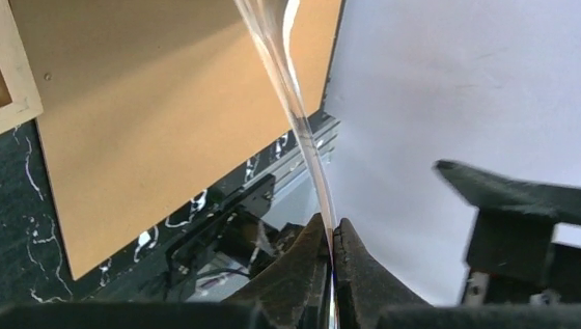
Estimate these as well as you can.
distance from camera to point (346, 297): 7.9 cm
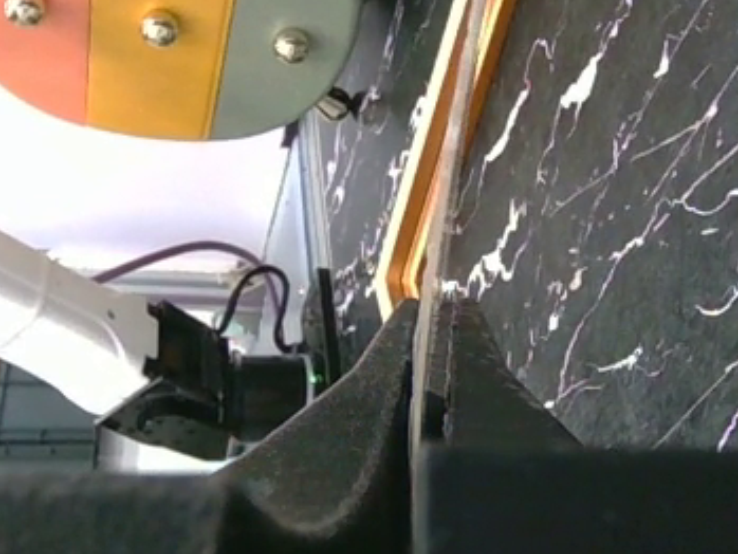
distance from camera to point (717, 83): 23.6 cm
